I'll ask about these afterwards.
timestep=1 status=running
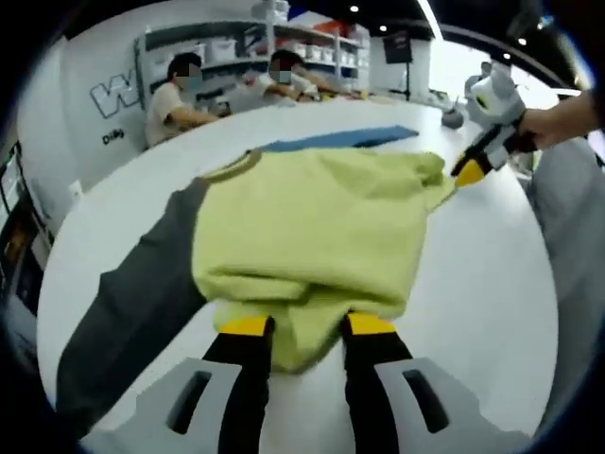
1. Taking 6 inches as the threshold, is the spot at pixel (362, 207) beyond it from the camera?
yep
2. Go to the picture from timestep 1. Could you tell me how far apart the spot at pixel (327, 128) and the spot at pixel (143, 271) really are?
about 19.9 inches
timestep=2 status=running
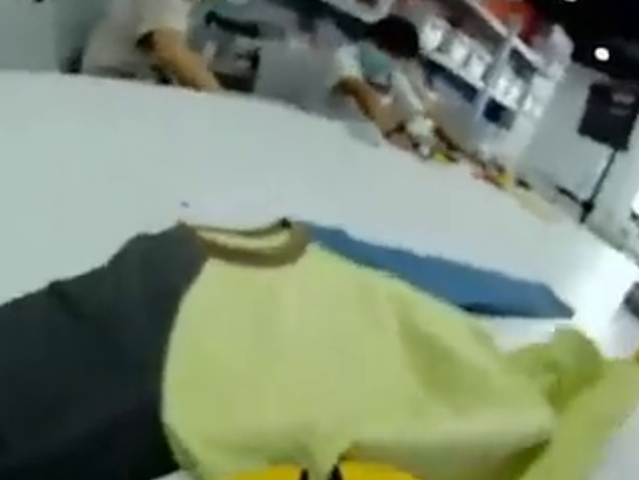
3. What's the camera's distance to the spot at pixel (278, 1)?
about 102.1 inches
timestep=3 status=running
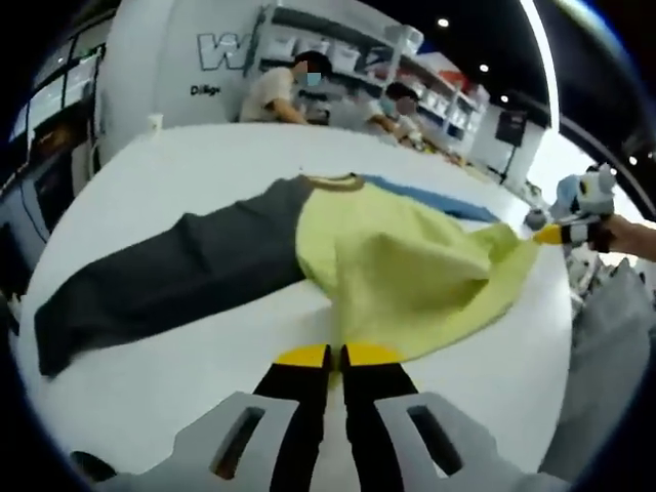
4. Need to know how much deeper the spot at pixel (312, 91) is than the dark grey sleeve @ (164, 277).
about 81.7 inches
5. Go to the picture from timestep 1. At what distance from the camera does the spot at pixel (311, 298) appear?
about 5.2 inches
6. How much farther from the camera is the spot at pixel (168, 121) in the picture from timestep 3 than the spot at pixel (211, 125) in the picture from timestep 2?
32.4 inches
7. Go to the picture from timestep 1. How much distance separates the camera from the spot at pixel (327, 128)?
about 19.1 inches
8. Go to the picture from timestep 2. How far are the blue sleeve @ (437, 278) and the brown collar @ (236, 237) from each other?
about 9.2 inches
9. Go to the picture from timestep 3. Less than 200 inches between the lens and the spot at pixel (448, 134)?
yep
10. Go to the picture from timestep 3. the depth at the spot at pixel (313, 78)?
about 40.9 inches
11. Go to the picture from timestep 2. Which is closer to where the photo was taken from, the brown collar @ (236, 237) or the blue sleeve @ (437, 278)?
the brown collar
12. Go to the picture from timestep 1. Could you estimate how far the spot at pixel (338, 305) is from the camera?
about 4.9 inches
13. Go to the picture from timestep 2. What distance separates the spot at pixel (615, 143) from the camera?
about 66.8 inches
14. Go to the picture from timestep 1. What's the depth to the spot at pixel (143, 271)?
about 5.9 inches
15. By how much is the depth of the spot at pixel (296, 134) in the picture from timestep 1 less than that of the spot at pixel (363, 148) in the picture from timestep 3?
11.0 inches
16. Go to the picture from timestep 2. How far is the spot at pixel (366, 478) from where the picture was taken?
about 3.7 inches
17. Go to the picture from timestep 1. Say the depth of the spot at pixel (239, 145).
about 16.4 inches
